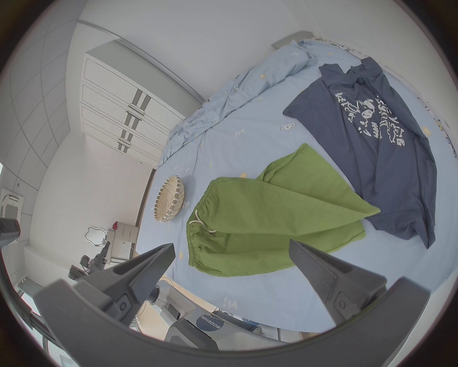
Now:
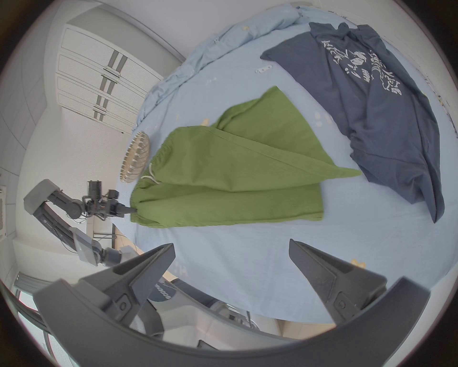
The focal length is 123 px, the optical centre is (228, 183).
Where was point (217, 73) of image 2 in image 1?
[244, 124]
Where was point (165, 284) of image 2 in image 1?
[211, 317]
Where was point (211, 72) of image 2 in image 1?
[237, 121]
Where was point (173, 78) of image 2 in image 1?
[198, 123]
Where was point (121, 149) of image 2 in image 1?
[144, 180]
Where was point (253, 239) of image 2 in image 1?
[296, 276]
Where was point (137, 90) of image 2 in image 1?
[161, 128]
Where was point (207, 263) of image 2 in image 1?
[257, 297]
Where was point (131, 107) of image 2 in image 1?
[155, 143]
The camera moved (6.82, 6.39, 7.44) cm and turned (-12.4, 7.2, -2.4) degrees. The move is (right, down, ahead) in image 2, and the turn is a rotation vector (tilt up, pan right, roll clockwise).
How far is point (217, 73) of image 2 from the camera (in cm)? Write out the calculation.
In image 1: (244, 124)
Lens distortion: too large to triangulate
Estimated depth ≈ 39.5 cm
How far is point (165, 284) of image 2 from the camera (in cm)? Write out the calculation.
In image 1: (211, 317)
Lens distortion: too large to triangulate
Estimated depth ≈ 24.1 cm
